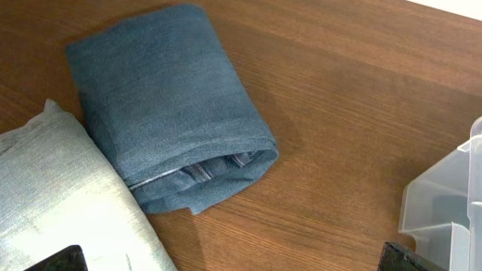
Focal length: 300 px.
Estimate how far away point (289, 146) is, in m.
0.38
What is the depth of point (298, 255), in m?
0.33
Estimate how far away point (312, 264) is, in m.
0.33
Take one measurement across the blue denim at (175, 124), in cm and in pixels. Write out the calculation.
Physical size ~ 25.0 cm
Edge pixels: (119, 23), (218, 202)
Size in pixels = sqrt((218 - 119)**2 + (202 - 23)**2) = 205 px
